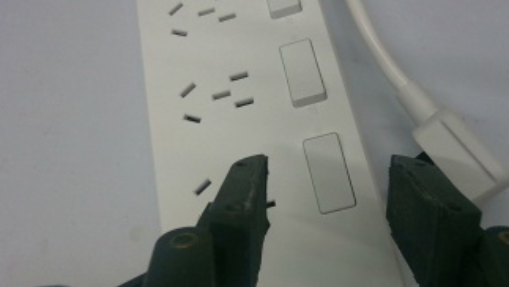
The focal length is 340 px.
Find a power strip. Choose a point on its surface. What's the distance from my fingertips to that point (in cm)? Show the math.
Where the fingertips would meet: pixel (324, 182), depth ≈ 11.2 cm
Power strip: pixel (248, 98), depth ≈ 14.4 cm
Forward = object depth - fingertip depth = 14.4 - 11.2 = 3.2 cm
Right of the fingertips ≈ -2.9 cm
Down from the fingertips ≈ -3.3 cm
Straight-line distance = sqrt(forward^2 + right^2 + down^2) = sqrt(3.2^2 + (-2.9)^2 + (-3.3)^2) = 5.4 cm
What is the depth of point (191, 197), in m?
0.14
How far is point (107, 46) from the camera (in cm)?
19.3
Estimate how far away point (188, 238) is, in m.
0.07
